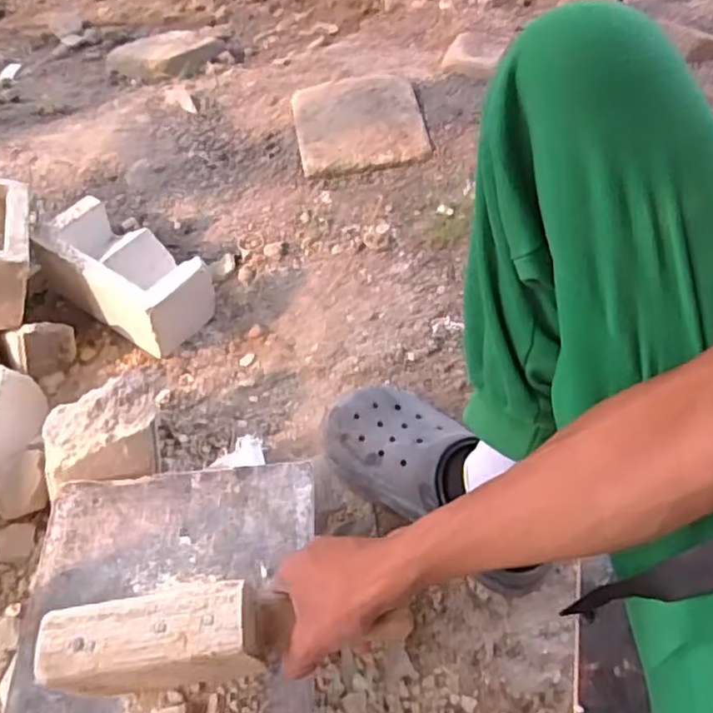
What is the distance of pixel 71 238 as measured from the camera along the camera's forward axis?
0.806m

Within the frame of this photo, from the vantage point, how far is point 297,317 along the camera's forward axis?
840 millimetres

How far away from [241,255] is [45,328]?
258 millimetres

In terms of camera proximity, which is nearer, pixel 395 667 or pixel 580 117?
pixel 580 117

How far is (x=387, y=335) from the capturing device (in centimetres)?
82.8

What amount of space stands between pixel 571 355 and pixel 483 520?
4.85 inches

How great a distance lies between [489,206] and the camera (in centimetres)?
44.1

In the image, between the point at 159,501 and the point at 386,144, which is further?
the point at 386,144

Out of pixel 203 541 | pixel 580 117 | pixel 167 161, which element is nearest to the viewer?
pixel 580 117

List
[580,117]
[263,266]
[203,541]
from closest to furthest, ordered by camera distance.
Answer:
[580,117], [203,541], [263,266]

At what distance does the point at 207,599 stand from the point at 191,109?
35.03 inches

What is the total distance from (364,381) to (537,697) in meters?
0.359

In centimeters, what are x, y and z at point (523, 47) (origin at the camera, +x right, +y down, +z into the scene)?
(10.5, -19.5, 37.8)

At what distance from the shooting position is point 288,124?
3.334 feet

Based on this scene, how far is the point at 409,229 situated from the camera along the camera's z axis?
915mm

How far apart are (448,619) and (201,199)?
0.657 m

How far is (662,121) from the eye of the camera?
354 mm

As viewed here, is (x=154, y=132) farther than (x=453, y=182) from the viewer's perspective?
Yes

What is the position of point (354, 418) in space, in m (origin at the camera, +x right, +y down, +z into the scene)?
(0.000, 0.060, 0.684)

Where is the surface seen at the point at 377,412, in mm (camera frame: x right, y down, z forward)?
(24, 55, 689)

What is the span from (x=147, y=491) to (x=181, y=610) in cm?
19.2

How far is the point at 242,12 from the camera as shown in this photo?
64.12 inches

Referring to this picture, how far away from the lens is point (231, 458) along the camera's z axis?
2.372 feet
